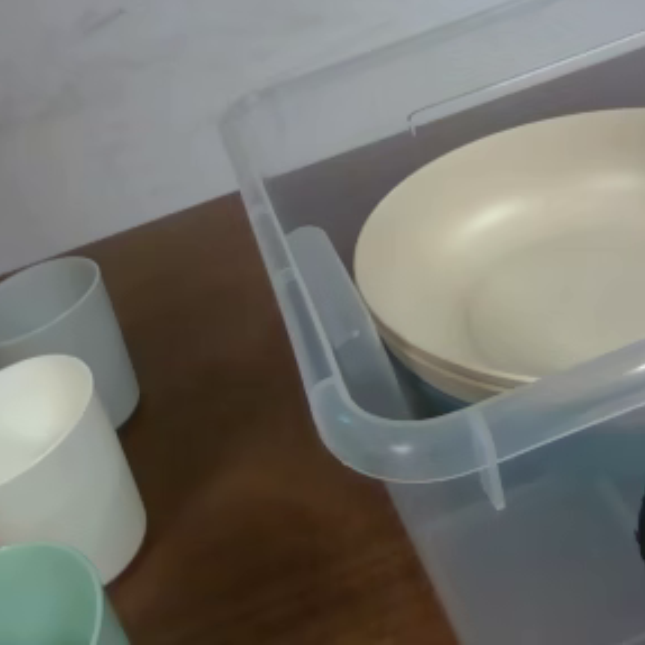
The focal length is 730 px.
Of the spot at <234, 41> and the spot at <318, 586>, the spot at <318, 586> is lower.
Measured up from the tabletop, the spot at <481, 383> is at 3.0 in.
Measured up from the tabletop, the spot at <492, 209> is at 2.0 in.
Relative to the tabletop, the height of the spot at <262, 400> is 0.0 in.
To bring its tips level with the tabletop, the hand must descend 7.0 in.
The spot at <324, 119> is 4.5 in above the tabletop.
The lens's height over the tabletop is 9.9 in.
